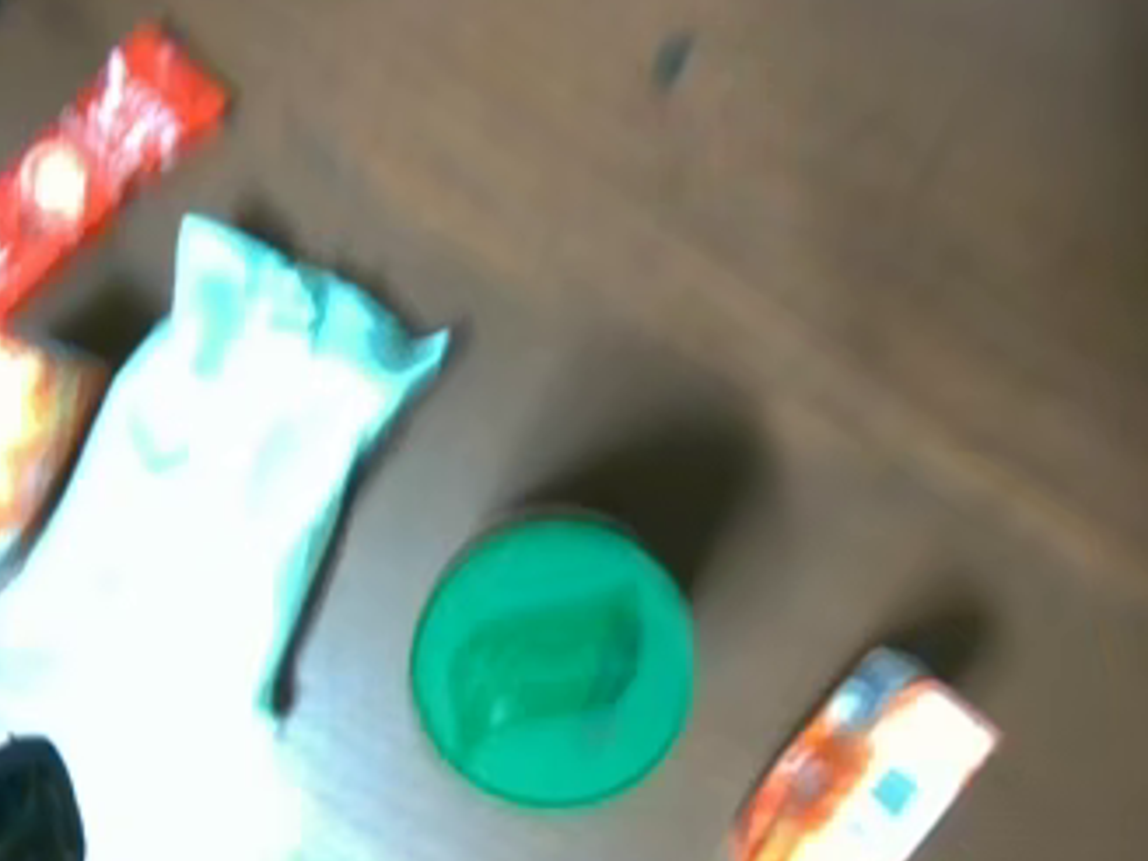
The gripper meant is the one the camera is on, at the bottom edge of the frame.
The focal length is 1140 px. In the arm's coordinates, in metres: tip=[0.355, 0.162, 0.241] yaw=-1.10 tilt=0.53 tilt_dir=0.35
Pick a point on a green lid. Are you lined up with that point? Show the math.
Green lid: pixel (554, 624)
Where the gripper would land: (577, 631)
Error right in the picture ~ -0.005 m
Error up in the picture ~ 0.001 m
Picture right, in the arm's axes = (cos(yaw), sin(yaw)) = (cos(-1.10), sin(-1.10)) = (0.454, -0.891)
Picture up, in the arm's axes = (-sin(yaw), cos(yaw)) = (0.891, 0.454)
Move = error right * picture right + error up * picture up = -0.005 * (0.454, -0.891) + 0.001 * (0.891, 0.454) = (-0.001, 0.005) m
Goal = tip + move = (0.355, 0.162) + (-0.001, 0.005) = (0.354, 0.167) m
Distance to move = sqrt((-0.001)**2 + 0.005**2) = 0.005 m
Lined up (within 0.02 m)? 0.005 < 0.02, so yes
